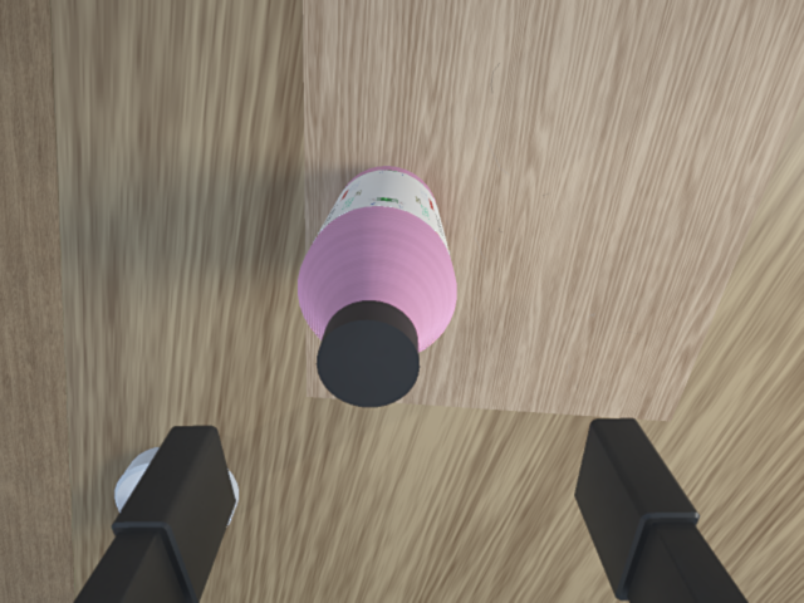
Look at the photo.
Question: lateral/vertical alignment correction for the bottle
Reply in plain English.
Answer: To point right at the bottle, I need to shift 0.7 cm to the left and 1.1 cm up.

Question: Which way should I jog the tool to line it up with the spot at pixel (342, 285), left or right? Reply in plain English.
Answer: In the photo, the spot at pixel (342, 285) is found to the left of the gripper.

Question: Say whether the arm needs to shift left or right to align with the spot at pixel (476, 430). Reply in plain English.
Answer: In this image, the spot at pixel (476, 430) sits on the gripper's right.

